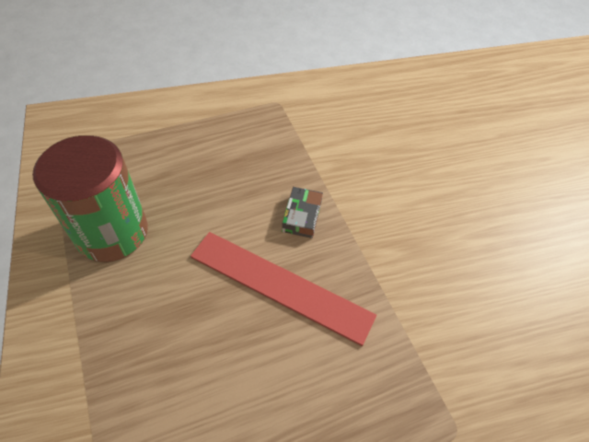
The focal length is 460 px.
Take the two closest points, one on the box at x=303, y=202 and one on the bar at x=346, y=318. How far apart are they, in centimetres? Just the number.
3.9

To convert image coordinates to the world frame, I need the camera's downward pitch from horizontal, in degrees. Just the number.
56

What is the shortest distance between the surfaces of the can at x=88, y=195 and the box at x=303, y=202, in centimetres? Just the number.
14.1

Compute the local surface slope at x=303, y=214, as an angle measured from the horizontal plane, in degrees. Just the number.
0

